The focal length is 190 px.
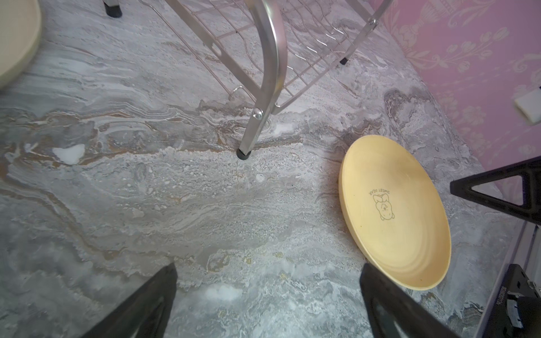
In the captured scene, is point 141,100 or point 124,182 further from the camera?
point 141,100

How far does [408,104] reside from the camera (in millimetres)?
441

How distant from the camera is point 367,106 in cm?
37.2

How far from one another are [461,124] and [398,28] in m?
0.326

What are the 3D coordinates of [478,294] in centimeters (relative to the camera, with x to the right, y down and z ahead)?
(33.6, 19.3, 30.3)

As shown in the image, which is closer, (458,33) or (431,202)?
(431,202)

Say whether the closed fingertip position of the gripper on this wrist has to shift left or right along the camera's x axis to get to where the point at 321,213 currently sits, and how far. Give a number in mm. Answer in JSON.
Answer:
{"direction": "right", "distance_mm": 68}

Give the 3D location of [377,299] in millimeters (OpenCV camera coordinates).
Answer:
(47, 54, 82)

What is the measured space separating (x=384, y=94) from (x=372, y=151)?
192mm

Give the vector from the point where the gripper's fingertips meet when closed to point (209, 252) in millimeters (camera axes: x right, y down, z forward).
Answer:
(-56, 27, 87)

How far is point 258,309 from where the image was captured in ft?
0.591

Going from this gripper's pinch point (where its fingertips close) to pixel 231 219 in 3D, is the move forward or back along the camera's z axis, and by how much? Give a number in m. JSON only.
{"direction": "forward", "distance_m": 0.106}

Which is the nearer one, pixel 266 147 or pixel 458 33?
pixel 266 147

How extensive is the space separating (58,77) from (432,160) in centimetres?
58.7

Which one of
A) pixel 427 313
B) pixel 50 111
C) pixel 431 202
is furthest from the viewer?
pixel 431 202

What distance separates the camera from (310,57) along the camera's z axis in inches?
14.22

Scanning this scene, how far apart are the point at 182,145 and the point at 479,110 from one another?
714 millimetres

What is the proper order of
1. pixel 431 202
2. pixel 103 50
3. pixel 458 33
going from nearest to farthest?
pixel 103 50
pixel 431 202
pixel 458 33

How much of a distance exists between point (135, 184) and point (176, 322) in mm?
117

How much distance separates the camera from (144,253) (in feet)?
0.534

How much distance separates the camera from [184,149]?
8.18 inches

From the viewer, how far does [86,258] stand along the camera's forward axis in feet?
0.486

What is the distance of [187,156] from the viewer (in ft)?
0.676

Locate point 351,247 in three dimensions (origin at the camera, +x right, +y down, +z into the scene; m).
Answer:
(0.106, 0.099, 0.245)

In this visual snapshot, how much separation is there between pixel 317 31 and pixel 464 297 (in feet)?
1.661

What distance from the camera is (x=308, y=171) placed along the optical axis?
0.857 feet

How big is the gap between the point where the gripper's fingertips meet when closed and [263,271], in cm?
11.2
